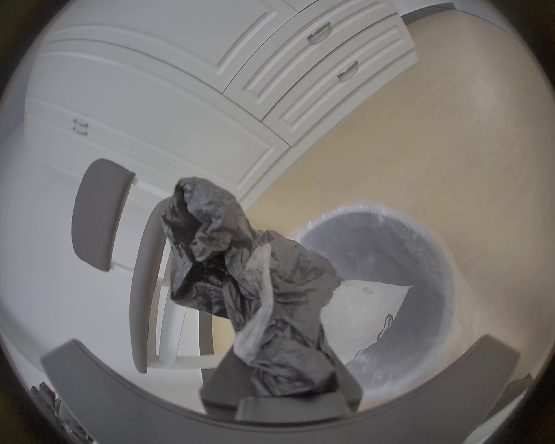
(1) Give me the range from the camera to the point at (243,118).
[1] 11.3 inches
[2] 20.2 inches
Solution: 2
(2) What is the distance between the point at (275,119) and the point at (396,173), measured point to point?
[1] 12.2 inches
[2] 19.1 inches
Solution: 2
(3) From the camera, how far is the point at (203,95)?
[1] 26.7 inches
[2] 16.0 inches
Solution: 2
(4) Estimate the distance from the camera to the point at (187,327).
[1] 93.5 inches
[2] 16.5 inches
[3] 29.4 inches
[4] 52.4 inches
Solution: 3
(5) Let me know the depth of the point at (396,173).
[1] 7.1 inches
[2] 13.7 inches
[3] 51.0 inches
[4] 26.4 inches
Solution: 2
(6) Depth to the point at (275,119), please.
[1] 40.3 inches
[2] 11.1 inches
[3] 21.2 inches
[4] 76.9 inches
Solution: 3
